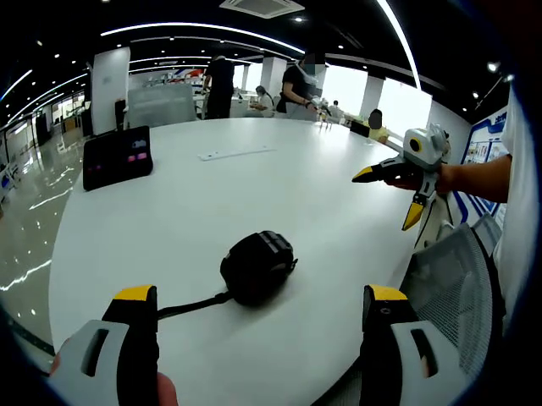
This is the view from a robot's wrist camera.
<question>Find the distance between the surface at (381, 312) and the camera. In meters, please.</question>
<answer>0.068</answer>
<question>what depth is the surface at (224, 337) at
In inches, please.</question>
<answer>6.5</answer>
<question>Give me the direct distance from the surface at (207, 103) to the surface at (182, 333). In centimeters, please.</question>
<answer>287.0</answer>
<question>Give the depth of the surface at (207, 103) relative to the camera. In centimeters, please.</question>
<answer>232.0</answer>
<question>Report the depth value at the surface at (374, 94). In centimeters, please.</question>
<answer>389.3</answer>
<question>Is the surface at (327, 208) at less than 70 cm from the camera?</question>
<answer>Yes.</answer>
